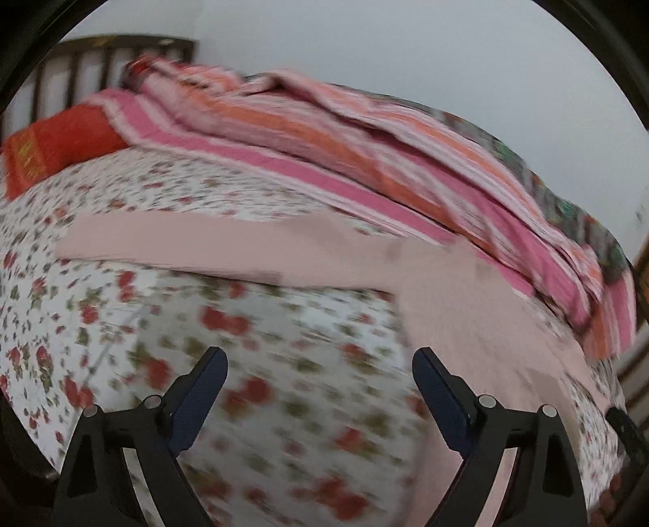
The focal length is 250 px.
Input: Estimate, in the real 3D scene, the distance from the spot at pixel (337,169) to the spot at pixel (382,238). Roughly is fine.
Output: 19 cm.
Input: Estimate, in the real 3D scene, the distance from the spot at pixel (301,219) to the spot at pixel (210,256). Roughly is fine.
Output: 14 cm.
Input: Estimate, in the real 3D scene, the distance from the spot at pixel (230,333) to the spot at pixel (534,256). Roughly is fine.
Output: 61 cm.
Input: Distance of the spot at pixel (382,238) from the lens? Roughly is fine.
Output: 37 cm.
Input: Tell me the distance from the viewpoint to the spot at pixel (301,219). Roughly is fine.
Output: 31 cm.
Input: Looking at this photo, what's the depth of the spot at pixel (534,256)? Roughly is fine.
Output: 41 cm.
